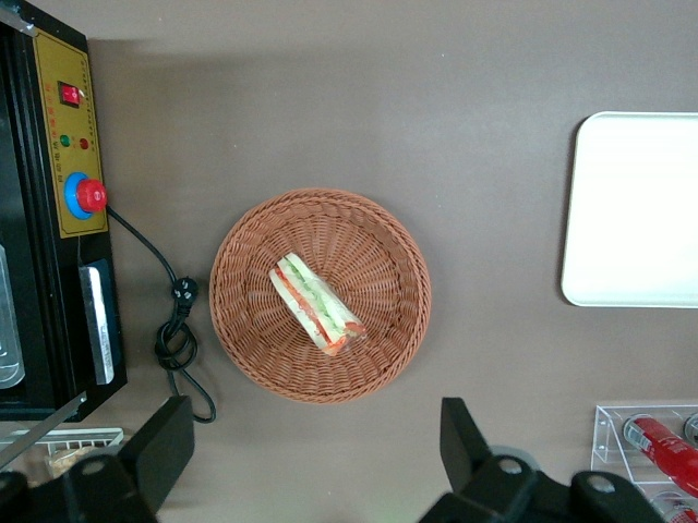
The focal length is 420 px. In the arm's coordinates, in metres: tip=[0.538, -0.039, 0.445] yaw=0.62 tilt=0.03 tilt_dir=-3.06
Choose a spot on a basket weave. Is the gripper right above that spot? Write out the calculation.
Basket weave: pixel (347, 239)
Where the gripper would land: (350, 259)
Error right in the image ≈ -0.004 m
Error up in the image ≈ 0.027 m
Image right, in the arm's axes = (cos(yaw), sin(yaw)) = (cos(0.62), sin(0.62)) = (0.814, 0.581)
Image up, in the arm's axes = (-sin(yaw), cos(yaw)) = (-0.581, 0.814)
Move = error right × image right + error up × image up = -0.004 × (0.814, 0.581) + 0.027 × (-0.581, 0.814) = (-0.019, 0.020) m
Goal = tip + move = (0.538, -0.039) + (-0.019, 0.020) = (0.519, -0.019) m
Length of the move = √((-0.019)² + 0.020²) = 0.028 m
Lined up (within 0.02 m)? 0.028 ≥ 0.02, so no
